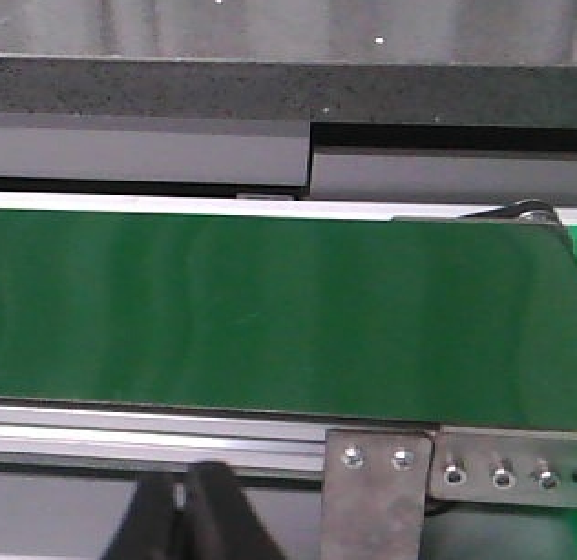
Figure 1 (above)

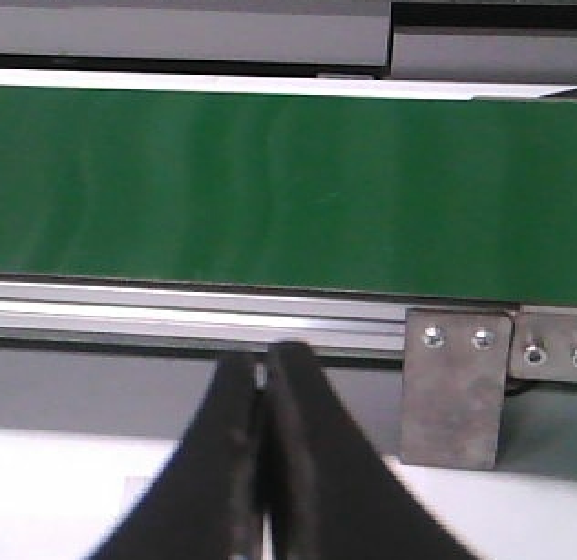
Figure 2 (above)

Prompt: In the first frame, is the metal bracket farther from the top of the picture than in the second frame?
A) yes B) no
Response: A

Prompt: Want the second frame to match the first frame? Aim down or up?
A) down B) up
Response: B

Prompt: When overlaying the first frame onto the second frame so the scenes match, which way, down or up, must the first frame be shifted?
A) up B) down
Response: A

